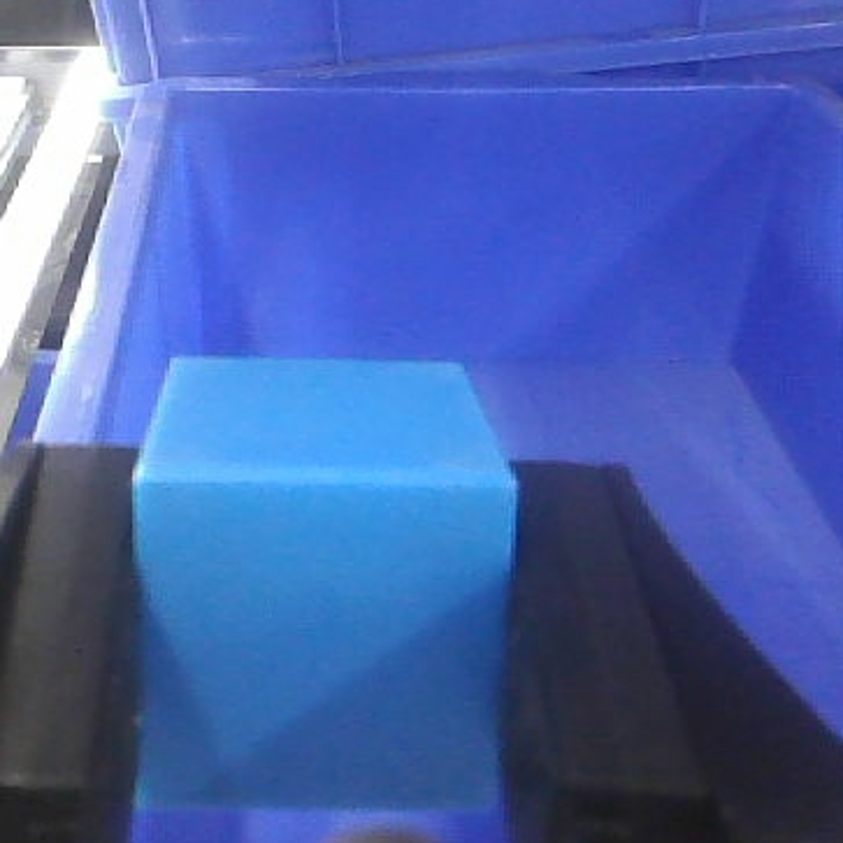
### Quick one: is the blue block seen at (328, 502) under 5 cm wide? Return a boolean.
True

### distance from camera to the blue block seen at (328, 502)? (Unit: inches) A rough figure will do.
4

